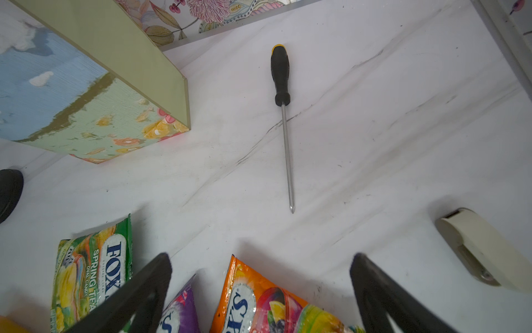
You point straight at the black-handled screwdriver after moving 1 inch to the right and 3 inches up.
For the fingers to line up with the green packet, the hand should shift 9 inches to the left.
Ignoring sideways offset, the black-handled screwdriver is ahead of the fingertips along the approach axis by 10 inches.
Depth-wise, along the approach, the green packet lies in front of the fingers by 5 inches.
